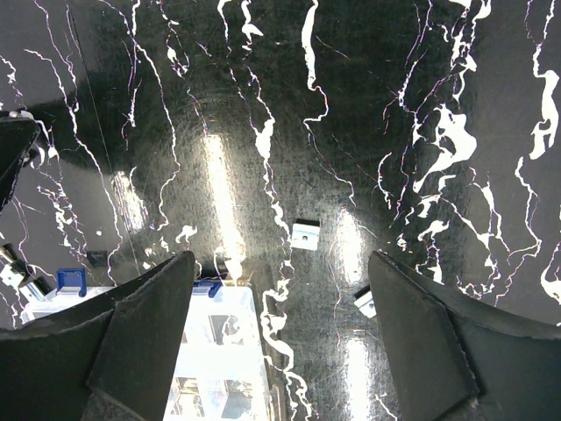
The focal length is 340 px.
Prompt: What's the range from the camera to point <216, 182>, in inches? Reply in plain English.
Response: From the viewpoint of this photo, point <216, 182> is 10.2 in away.

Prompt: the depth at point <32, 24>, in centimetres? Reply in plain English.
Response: From where the picture was taken, point <32, 24> is about 23.8 cm away.

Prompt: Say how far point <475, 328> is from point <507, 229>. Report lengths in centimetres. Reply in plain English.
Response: distance from point <475, 328> to point <507, 229> is roughly 20.7 cm

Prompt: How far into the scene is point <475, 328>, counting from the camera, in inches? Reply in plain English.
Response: The range from the camera to point <475, 328> is 2.7 in.

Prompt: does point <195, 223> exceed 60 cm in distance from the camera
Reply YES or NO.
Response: NO

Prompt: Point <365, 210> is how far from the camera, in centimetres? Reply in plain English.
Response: From the viewpoint of this photo, point <365, 210> is 24.8 cm away.

